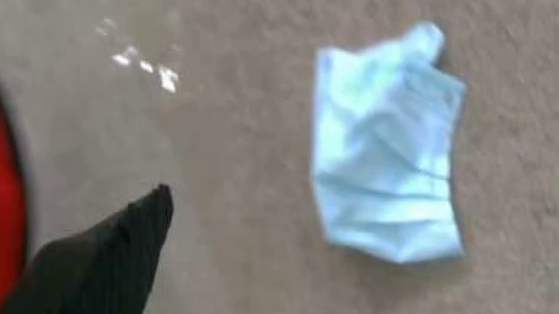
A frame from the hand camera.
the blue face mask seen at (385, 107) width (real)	8cm
